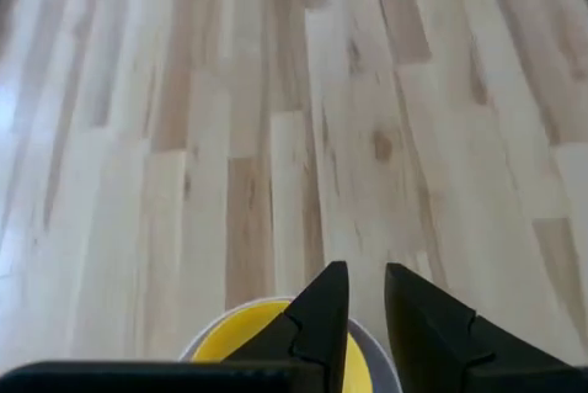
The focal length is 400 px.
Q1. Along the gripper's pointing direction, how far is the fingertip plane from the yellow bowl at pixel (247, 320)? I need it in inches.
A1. 5.0 inches

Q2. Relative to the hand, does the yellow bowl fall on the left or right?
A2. left

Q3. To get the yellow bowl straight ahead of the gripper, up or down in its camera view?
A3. down

